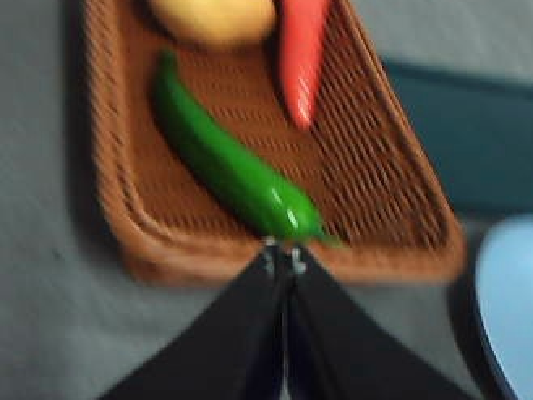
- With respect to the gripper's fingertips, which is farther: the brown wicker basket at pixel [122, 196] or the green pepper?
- The green pepper
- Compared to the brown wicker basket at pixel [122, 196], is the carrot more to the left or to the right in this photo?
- Right
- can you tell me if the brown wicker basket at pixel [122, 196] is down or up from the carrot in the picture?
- Down
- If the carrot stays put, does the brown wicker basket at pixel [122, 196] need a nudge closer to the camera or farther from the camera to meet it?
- Farther
